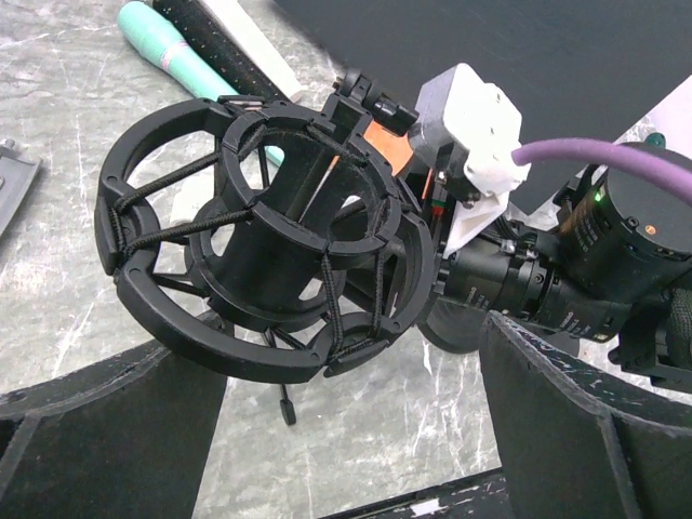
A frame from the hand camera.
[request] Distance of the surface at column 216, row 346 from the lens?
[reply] approx. 104 millimeters
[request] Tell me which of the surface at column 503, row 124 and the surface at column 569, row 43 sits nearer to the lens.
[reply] the surface at column 503, row 124
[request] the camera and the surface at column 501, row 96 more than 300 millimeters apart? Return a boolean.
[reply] false
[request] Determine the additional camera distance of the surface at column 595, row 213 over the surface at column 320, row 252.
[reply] approx. 100 millimeters
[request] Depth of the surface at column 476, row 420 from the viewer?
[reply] approx. 471 millimeters
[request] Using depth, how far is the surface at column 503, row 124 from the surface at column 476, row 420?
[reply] approx. 359 millimeters
